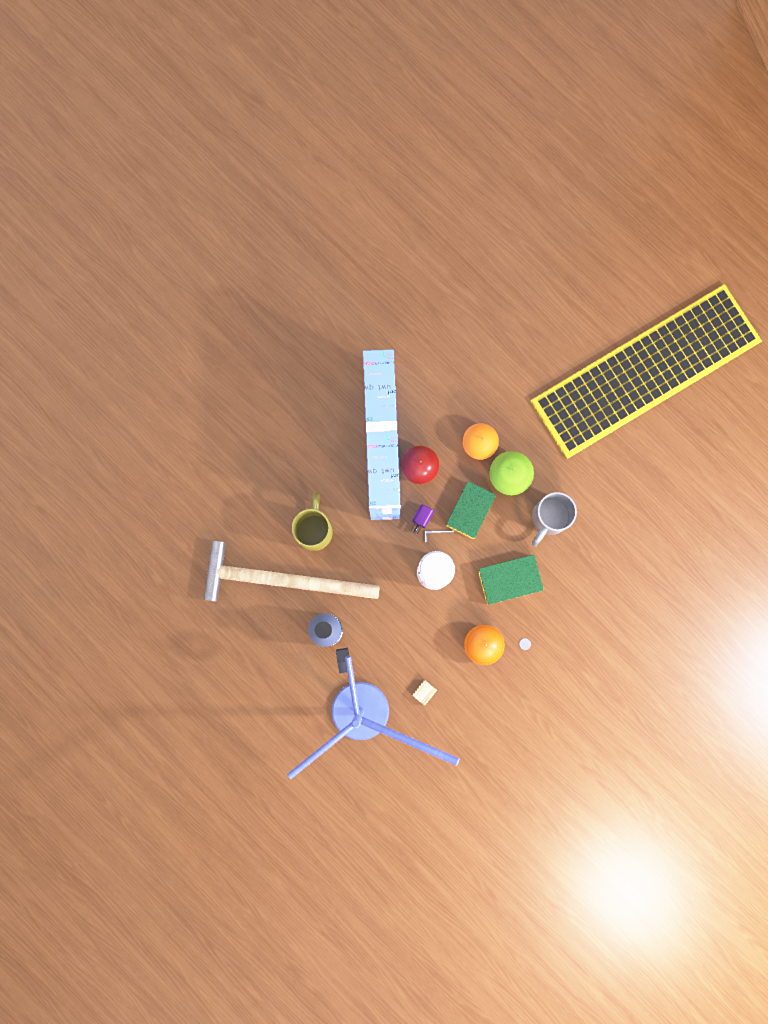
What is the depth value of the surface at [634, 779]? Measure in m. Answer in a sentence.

The surface at [634, 779] sits about 2.06 m away.

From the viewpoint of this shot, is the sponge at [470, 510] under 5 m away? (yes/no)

Yes.

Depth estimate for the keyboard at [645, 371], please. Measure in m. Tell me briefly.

2.12 m, roughly.

